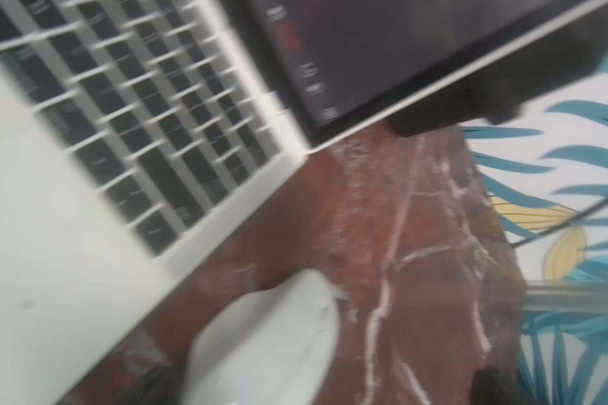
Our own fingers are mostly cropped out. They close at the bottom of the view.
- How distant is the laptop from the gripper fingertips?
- Approx. 16.2 cm.
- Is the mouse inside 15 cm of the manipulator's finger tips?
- Yes.
